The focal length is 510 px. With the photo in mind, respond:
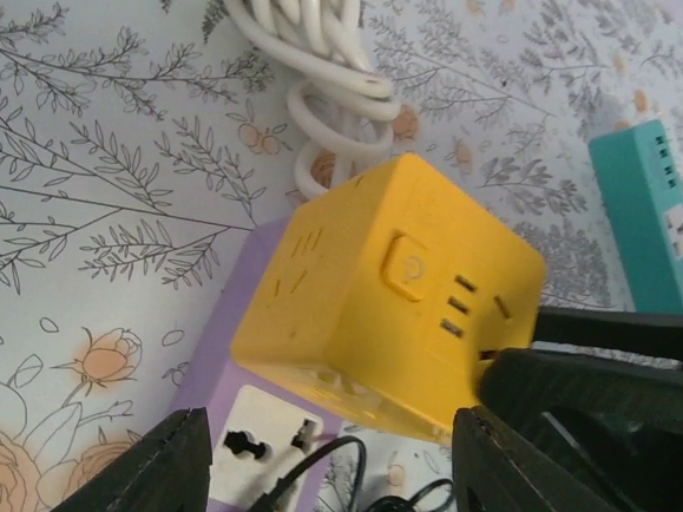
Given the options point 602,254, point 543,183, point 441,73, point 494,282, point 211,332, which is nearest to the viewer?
point 494,282

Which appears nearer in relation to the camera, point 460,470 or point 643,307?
point 460,470

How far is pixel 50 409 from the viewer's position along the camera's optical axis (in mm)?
152

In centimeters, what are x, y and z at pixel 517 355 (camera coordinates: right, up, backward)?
(4.2, -2.4, -12.4)

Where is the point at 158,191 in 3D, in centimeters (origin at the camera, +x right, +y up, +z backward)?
(-6.6, 2.3, -18.0)

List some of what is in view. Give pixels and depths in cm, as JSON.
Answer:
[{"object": "teal power strip", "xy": [644, 223], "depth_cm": 34.9}]

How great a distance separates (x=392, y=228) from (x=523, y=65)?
25.7 centimetres

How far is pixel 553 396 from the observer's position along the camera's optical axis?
0.119m

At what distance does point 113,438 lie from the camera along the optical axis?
0.161m

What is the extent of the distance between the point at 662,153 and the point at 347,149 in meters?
0.279

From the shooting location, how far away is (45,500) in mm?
148

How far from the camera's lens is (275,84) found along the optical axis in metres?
0.215

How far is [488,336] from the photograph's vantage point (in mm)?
133

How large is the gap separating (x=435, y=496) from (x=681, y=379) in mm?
154

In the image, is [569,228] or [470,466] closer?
[470,466]

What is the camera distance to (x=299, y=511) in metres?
0.163

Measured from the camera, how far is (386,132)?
212 millimetres

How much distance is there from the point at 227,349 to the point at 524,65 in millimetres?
274
